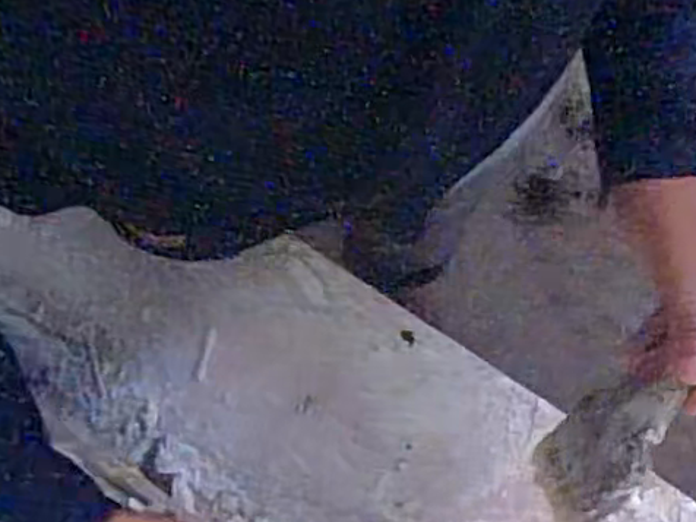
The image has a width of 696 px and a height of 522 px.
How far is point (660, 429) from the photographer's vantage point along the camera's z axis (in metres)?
0.419

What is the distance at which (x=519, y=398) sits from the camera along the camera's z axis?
0.529m

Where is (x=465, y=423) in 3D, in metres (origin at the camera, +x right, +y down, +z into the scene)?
(0.069, 0.094, 0.530)

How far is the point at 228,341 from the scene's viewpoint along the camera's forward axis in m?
0.564

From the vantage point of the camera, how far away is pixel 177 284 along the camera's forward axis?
22.74 inches

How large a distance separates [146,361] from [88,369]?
0.033 metres

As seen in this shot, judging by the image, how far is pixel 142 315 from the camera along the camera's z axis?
1.887ft

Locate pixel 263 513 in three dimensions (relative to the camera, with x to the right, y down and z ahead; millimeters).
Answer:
(-46, 144, 532)

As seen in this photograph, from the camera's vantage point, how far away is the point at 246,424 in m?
0.548

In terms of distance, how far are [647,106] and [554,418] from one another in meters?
0.182

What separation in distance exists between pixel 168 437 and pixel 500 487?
19.2 cm

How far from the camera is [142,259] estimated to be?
22.97 inches

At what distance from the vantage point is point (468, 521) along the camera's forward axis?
20.28 inches

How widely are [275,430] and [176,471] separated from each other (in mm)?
59

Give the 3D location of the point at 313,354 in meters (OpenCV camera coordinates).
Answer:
(-0.018, 0.056, 0.552)

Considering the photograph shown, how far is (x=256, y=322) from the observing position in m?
0.564
